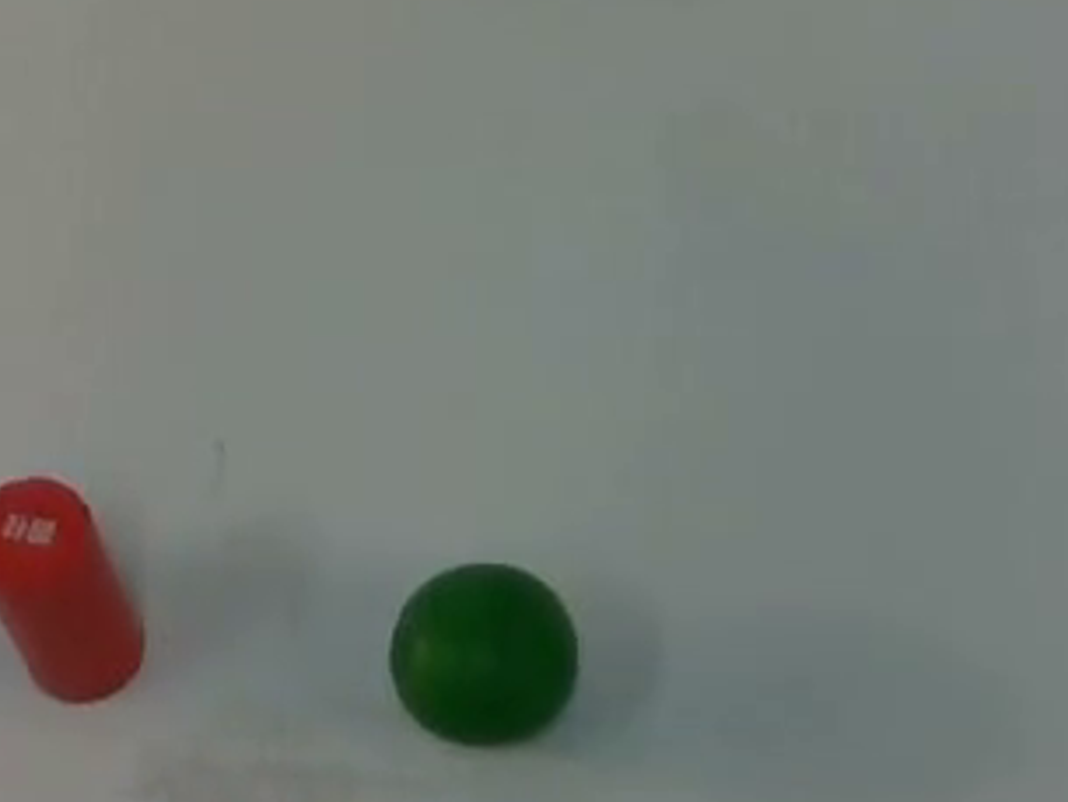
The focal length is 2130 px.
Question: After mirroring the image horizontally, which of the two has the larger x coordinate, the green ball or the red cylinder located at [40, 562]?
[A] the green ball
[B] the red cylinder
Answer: [B]

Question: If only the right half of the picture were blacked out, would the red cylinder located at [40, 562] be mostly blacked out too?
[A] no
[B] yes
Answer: [A]

